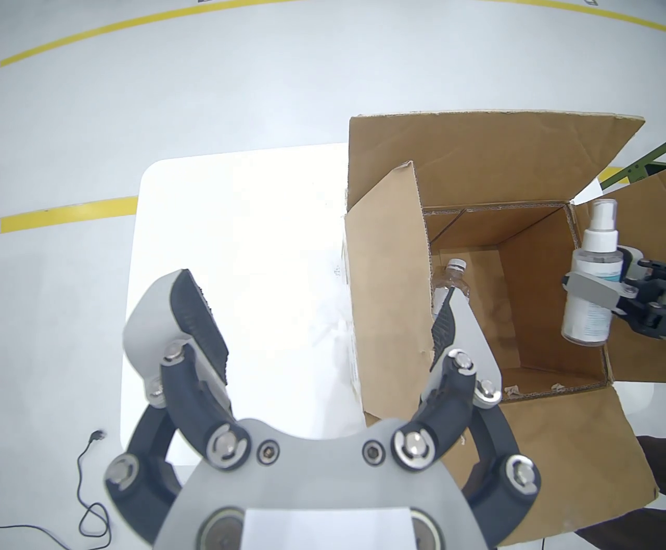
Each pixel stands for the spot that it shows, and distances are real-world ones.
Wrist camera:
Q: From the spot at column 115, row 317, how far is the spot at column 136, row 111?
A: 1.128 meters.
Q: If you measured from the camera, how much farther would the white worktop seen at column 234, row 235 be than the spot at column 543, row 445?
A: 0.252 meters.
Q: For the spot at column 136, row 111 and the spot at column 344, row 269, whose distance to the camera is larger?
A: The spot at column 136, row 111.
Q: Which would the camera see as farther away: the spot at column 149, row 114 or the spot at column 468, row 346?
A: The spot at column 149, row 114.
